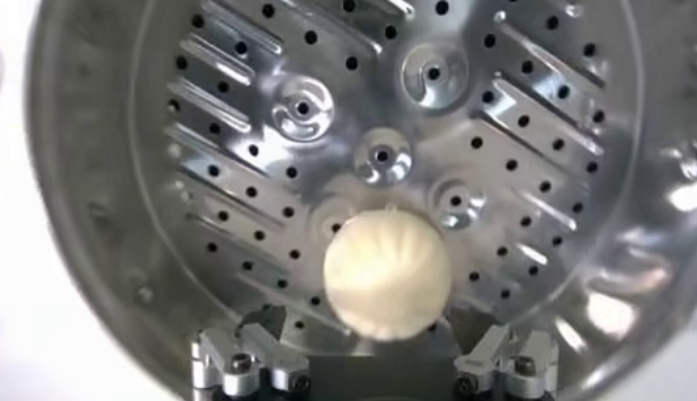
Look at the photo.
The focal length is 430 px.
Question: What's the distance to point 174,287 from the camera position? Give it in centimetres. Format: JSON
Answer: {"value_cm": 25.2}

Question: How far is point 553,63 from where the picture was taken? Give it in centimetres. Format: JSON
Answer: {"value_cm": 23.0}

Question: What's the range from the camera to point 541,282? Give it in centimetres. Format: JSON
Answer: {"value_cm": 26.8}

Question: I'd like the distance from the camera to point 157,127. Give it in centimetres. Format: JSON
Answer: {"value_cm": 24.1}

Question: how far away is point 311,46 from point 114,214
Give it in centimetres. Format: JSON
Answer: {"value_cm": 13.7}

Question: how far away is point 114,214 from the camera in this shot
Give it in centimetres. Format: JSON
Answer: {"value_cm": 22.6}

